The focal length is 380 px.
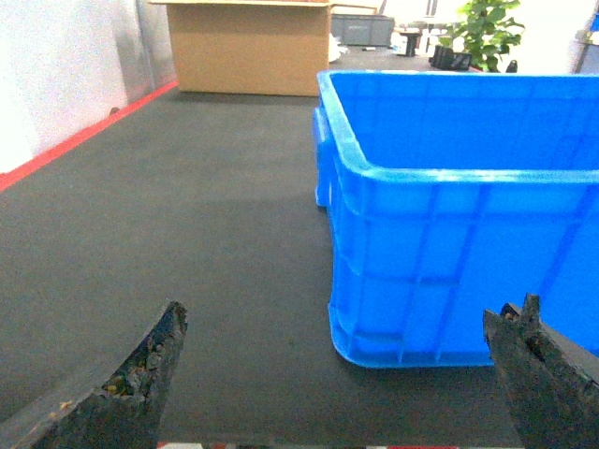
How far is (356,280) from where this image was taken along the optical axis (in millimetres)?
266

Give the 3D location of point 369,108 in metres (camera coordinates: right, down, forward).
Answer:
(0.081, -0.164, 0.502)

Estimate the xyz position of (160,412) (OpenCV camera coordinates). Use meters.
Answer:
(-0.034, 0.042, 0.087)

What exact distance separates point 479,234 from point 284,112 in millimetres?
836

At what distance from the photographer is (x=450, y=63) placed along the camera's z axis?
1.768 metres

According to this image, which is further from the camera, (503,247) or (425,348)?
(425,348)

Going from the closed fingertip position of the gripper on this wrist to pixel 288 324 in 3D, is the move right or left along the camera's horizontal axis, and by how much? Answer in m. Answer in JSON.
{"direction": "left", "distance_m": 0.026}

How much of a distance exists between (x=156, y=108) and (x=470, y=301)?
96.5cm

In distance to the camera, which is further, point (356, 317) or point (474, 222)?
point (356, 317)

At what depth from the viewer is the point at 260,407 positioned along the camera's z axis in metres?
0.279

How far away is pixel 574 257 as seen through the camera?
0.809 feet

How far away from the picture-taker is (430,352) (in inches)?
11.65

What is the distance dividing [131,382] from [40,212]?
1.779ft

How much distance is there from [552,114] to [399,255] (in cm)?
42.3

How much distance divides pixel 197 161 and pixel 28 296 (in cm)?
37.7

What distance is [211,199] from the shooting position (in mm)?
549

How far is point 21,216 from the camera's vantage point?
19.57 inches

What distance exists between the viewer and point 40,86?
713 mm

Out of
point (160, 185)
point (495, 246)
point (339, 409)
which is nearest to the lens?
point (495, 246)

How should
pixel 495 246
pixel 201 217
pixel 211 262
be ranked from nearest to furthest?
pixel 495 246, pixel 211 262, pixel 201 217

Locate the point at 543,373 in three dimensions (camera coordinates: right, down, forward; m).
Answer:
(0.051, 0.030, 0.081)

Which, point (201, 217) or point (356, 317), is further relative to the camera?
point (201, 217)

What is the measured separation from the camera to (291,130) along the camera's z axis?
0.859 metres

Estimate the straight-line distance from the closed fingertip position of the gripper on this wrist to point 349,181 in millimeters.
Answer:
139

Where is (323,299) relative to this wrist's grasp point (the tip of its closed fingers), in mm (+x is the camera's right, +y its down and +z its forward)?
(6, 43, 270)

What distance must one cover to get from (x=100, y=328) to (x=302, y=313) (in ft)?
0.590

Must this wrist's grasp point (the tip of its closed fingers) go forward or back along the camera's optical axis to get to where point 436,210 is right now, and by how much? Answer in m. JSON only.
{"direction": "forward", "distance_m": 0.123}
